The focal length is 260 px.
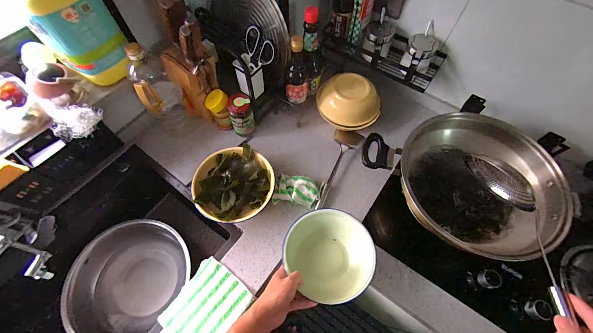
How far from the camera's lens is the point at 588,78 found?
0.634 meters

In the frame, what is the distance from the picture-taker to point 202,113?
80.5 cm

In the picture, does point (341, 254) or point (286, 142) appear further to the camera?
point (286, 142)

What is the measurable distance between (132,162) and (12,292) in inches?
16.62

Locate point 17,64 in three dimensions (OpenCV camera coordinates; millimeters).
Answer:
(-664, -244, 628)

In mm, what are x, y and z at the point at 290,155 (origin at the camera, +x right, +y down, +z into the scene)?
(-19, -32, 794)

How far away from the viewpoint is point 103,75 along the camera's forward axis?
61.8 cm

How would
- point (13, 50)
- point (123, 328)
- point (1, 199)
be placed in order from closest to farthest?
1. point (1, 199)
2. point (13, 50)
3. point (123, 328)

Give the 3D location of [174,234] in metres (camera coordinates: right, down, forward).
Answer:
(-0.349, 0.195, 0.756)

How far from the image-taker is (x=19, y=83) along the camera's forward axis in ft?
1.905

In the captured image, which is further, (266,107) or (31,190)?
(266,107)

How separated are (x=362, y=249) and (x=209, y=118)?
58.1cm

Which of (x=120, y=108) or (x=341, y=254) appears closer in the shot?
(x=341, y=254)

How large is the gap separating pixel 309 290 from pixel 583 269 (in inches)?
25.50

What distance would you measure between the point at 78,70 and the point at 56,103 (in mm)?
89

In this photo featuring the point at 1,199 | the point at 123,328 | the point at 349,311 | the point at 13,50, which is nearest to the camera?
the point at 1,199

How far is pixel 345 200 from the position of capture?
2.365 feet

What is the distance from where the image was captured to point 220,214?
65.0cm

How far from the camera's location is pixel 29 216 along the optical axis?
612mm

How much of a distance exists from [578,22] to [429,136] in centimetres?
40.6

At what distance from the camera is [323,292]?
1.926 feet

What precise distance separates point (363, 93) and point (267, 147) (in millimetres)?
321

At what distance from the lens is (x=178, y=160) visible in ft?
2.564
